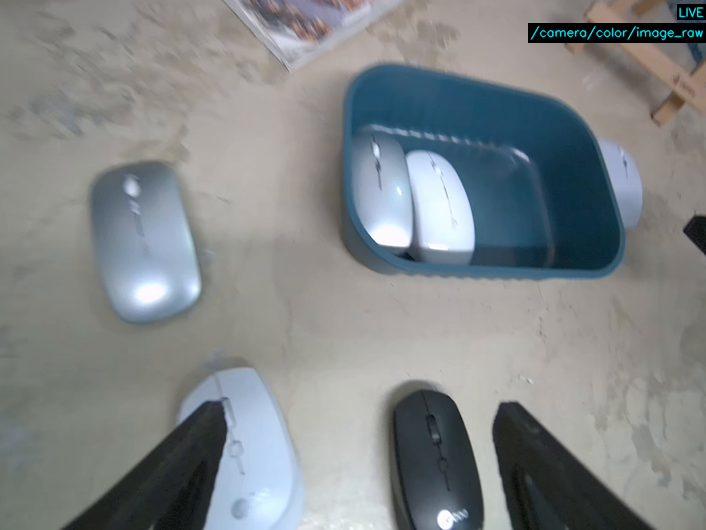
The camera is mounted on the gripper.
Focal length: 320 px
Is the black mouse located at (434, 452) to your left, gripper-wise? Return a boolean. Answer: false
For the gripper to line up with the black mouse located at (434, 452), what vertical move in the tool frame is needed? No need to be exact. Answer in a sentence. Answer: The gripper-frame vertical offset from the gripper line to the black mouse located at (434, 452) comes out to 13 cm down.
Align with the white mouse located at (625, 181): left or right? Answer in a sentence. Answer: To center on the white mouse located at (625, 181), the arm must translate right.
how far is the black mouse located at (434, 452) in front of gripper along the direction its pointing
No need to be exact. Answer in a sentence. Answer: Along the gripper's pointing direction, the black mouse located at (434, 452) lies ahead of the fingertips by 7 cm.
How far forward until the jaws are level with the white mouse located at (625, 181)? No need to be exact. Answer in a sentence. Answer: Depth-wise, along the approach, the white mouse located at (625, 181) lies in front of the fingers by 27 cm.
